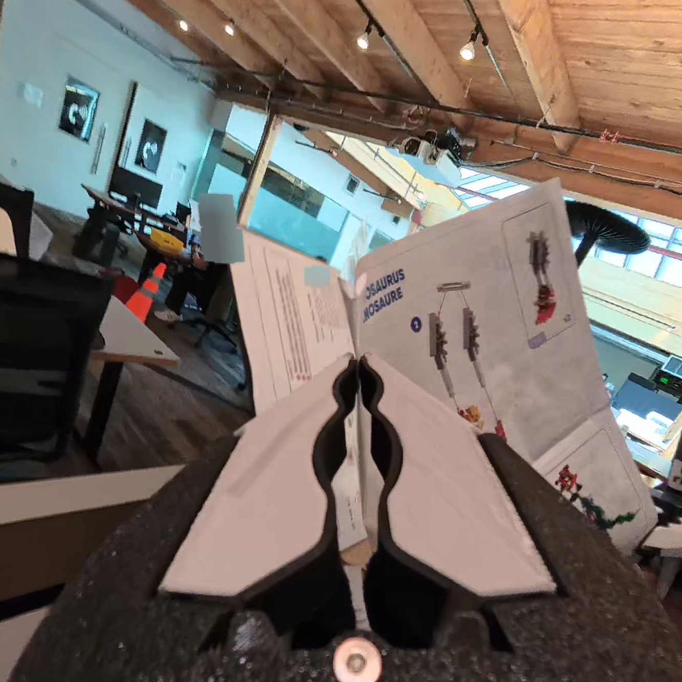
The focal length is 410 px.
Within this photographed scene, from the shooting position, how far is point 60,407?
4.296 feet

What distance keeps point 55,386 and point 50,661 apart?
58.14 inches

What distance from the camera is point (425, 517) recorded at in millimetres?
70

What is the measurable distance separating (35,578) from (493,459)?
481mm

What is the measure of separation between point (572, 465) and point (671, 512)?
19.7cm

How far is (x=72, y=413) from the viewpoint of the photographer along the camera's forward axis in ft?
4.380

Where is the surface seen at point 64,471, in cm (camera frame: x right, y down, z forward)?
(-124.3, 61.1, 187.5)

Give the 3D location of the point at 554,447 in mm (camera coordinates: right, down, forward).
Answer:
(115, 58, 207)

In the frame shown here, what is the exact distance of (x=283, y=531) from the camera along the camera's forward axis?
6.9 cm

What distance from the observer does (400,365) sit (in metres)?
0.163

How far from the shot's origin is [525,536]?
0.065m

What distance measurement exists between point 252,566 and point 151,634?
16 mm

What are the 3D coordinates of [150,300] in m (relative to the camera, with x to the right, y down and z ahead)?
(-1.496, -0.273, 3.454)

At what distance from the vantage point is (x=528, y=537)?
0.214ft

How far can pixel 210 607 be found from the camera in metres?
0.058

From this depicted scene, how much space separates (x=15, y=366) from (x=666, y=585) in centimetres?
147.3

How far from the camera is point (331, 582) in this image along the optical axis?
7.0 cm
